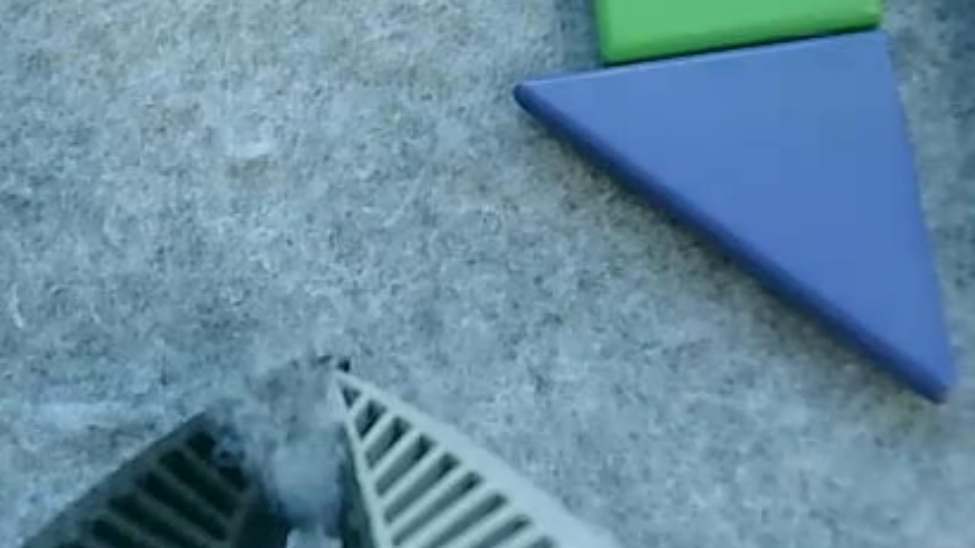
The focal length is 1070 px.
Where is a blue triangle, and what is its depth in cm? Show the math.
Location: (776, 145)
Opposite edges: (726, 248), (879, 34)
Span in pixels = √((879 - 726)² + (248 - 34)²) = 263 px
True span ≈ 3.2 cm
Distance = focal length · true span / span in pixels = 1070 · 3.2 / 263 = 13.0 cm
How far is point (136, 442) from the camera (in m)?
0.16
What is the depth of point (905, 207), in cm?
12.8
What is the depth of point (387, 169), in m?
0.15
